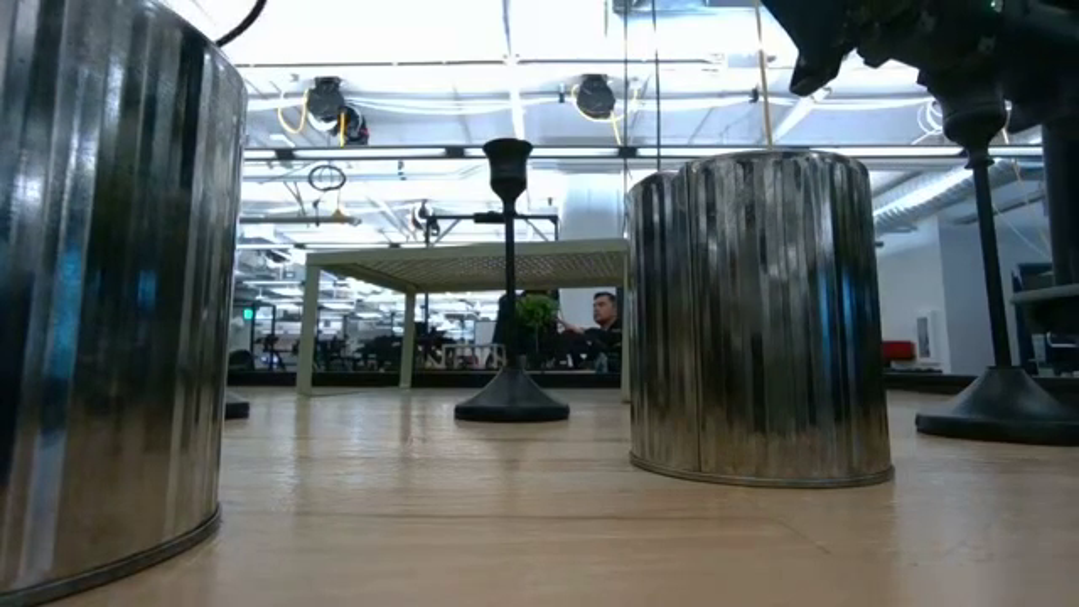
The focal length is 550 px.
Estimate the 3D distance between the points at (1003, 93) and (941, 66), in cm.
4.8
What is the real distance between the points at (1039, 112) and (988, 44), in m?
0.061
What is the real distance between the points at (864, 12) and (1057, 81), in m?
0.125
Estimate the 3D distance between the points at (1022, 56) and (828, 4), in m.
0.121
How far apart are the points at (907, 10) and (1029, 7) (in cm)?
7.1
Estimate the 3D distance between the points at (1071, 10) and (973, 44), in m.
0.088
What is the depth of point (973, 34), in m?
0.339
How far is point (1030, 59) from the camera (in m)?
0.343
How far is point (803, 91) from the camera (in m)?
0.434
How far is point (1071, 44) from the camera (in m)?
0.338
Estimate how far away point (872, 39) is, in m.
0.375
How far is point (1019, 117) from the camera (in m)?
0.368
